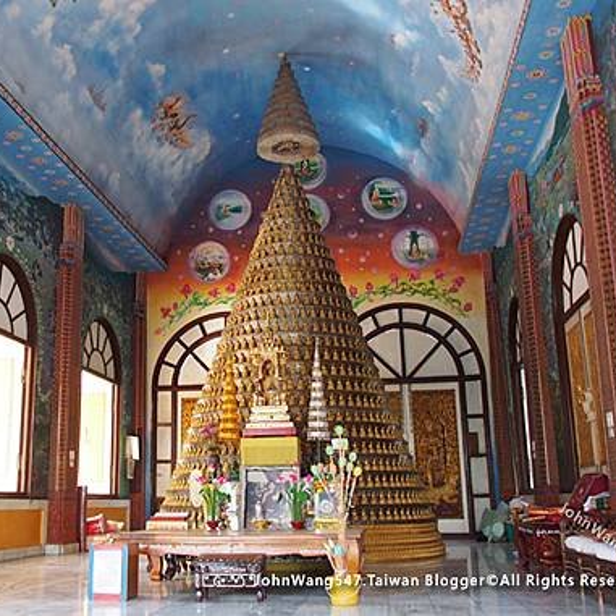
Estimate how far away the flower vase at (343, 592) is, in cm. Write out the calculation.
Opposite edges: (347, 573), (347, 607)
Actual size ≈ 25.3 cm
Apparent size = 607 - 573 = 34 px
Focal length ≈ 800 px
Depth = focal length × actual size / apparent size = 800 × 25.3 / 34 = 595.3 cm
